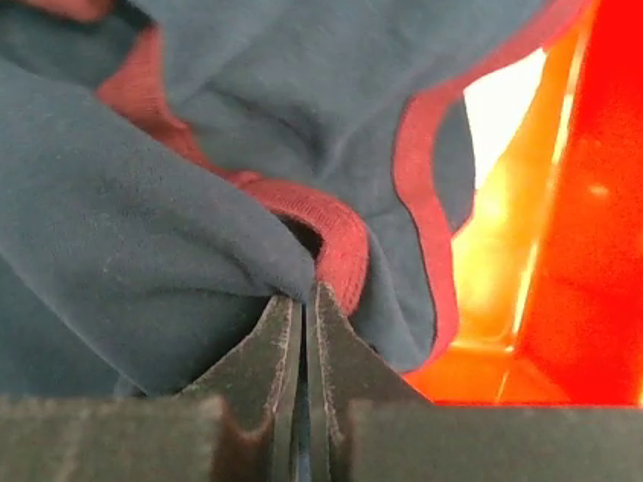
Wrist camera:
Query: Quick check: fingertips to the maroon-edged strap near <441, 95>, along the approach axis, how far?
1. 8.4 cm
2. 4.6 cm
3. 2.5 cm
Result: 2
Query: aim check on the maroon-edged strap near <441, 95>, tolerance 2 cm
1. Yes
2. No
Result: 2
